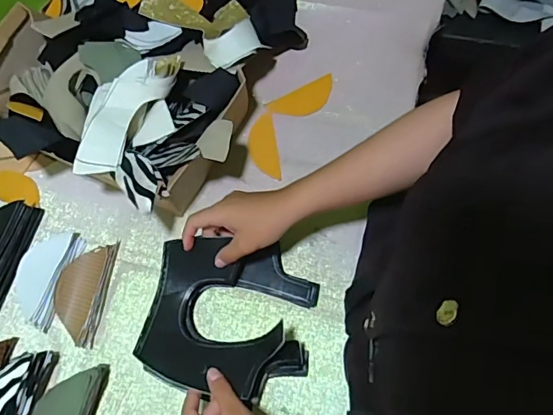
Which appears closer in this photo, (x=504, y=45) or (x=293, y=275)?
(x=293, y=275)

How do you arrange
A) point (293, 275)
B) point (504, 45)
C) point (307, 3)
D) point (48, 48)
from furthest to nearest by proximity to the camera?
1. point (504, 45)
2. point (307, 3)
3. point (48, 48)
4. point (293, 275)

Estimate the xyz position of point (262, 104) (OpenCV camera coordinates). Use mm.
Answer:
(-23, -151, 683)

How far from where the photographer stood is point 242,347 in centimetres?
52.0

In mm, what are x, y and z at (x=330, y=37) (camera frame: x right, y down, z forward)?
(80, -261, 714)

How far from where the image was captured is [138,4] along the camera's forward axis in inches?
24.25

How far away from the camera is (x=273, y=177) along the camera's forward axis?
0.644 metres

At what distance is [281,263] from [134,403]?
234mm

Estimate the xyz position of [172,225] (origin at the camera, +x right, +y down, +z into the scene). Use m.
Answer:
(-0.141, 0.022, 0.633)

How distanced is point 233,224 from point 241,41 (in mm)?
236

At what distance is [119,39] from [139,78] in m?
0.073

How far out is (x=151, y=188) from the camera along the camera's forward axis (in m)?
0.526

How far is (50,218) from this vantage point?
0.640 meters

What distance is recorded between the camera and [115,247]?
612mm

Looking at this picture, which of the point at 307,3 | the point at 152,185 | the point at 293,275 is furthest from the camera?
the point at 307,3

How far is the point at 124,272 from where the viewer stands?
60.7 cm

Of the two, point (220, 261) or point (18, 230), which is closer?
point (220, 261)

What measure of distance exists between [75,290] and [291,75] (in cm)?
41.8

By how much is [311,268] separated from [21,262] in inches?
14.41

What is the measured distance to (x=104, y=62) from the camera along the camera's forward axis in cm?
60.5

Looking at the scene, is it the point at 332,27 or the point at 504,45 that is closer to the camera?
the point at 332,27

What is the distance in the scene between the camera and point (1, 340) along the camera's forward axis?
57.3 centimetres

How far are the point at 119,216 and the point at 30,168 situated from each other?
0.523 feet
